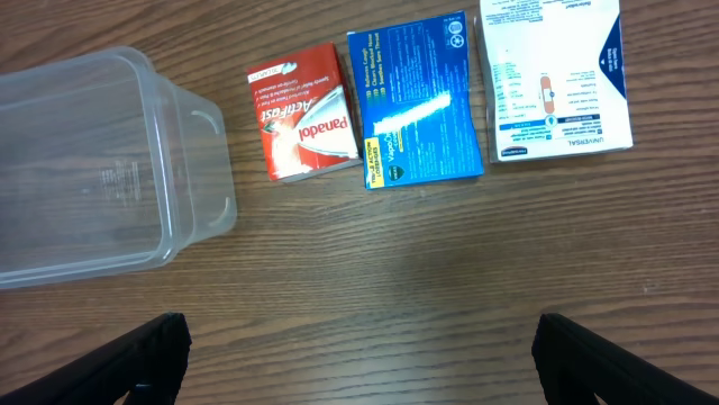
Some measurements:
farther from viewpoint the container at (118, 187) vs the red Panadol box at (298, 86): the container
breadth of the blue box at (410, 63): 7.3 centimetres
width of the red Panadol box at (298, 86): 6.8 centimetres
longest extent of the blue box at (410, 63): 10.9 centimetres
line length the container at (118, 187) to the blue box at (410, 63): 28.1 centimetres
